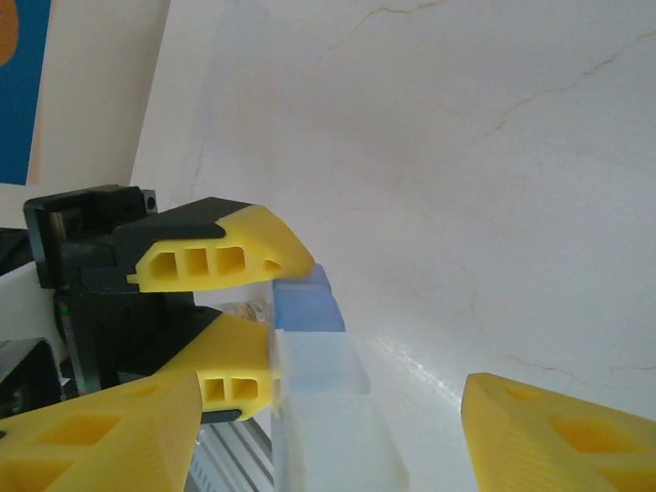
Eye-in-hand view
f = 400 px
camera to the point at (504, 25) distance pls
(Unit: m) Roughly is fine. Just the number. 0.26
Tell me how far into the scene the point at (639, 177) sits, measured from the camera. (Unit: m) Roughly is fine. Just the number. 0.21
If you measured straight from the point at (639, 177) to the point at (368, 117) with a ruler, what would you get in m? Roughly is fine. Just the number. 0.19
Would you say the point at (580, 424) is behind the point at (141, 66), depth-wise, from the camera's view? no
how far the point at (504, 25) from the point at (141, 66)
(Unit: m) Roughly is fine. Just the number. 0.61
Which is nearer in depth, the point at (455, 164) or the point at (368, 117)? point at (455, 164)
